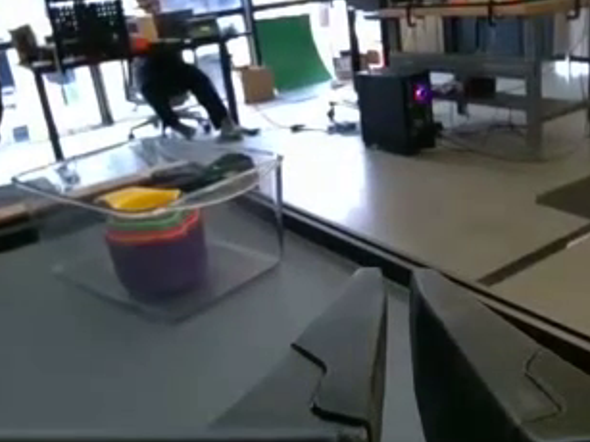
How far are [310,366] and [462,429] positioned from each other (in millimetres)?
21

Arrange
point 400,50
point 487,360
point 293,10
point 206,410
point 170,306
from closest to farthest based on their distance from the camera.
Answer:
1. point 487,360
2. point 206,410
3. point 170,306
4. point 400,50
5. point 293,10

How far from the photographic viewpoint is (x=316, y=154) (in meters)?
3.600

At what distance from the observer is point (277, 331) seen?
469 millimetres

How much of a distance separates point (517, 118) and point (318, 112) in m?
1.398

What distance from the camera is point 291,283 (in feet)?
1.756

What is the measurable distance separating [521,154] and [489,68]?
21.69 inches

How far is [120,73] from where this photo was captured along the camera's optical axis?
4.318 m

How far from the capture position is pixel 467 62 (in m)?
3.485

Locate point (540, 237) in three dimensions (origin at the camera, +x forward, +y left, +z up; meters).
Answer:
(2.306, -0.933, -0.062)

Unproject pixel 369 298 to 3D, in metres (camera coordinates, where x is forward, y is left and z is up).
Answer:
(0.092, -0.011, -0.011)

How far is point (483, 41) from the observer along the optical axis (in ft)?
12.296

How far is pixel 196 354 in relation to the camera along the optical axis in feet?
1.494

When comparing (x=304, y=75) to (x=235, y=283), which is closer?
(x=235, y=283)

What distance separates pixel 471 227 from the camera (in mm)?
2455

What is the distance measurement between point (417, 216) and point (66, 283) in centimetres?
216.3

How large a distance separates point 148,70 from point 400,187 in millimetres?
1996

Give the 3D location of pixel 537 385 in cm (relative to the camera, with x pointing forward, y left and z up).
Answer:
(6.6, -2.6, -1.8)

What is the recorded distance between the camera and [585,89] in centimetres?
380.6

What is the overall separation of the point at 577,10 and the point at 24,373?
9.883ft

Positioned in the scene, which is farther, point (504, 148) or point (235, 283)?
point (504, 148)

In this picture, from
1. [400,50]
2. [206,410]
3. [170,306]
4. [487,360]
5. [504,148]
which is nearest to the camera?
[487,360]

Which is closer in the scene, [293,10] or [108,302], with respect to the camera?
[108,302]
